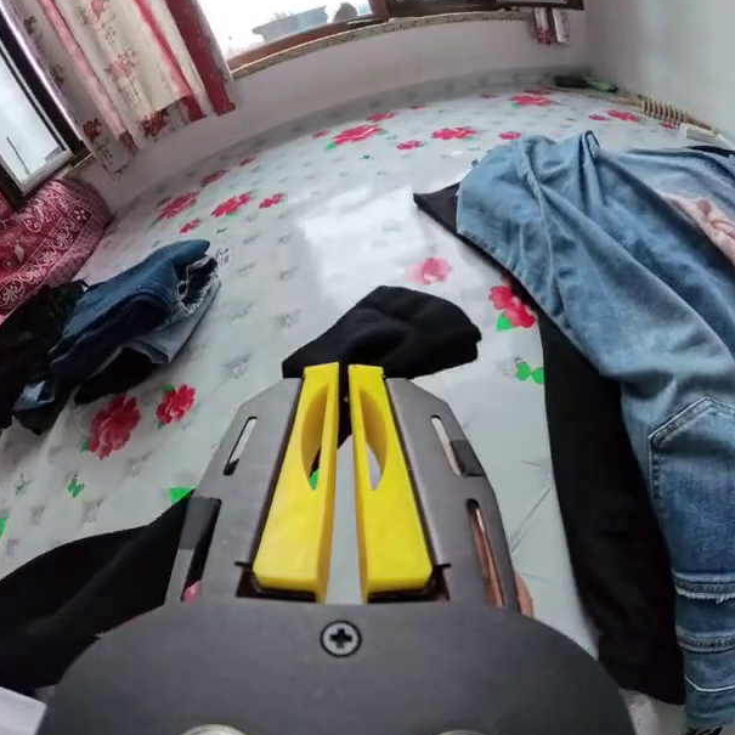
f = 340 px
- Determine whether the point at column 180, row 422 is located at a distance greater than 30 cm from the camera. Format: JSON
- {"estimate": true}
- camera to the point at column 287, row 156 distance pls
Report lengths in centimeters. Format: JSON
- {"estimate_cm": 126.3}
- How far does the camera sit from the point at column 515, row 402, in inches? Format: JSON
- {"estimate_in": 17.5}
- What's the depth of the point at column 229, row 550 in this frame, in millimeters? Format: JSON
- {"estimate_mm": 59}
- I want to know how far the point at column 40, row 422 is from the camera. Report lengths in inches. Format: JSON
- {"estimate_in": 23.7}
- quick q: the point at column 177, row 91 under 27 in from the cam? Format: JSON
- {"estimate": false}
